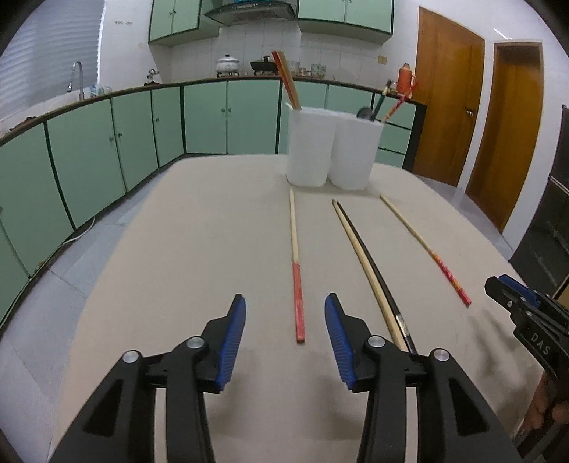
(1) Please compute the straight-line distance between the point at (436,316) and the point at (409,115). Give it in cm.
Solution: 187.2cm.
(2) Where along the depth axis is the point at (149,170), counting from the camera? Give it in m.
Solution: 1.532m.
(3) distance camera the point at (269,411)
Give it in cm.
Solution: 10.6cm.
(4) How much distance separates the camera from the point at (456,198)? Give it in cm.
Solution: 185.4cm.
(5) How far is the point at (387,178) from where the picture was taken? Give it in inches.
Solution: 17.4in.
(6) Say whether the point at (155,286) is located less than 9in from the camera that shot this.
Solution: Yes.
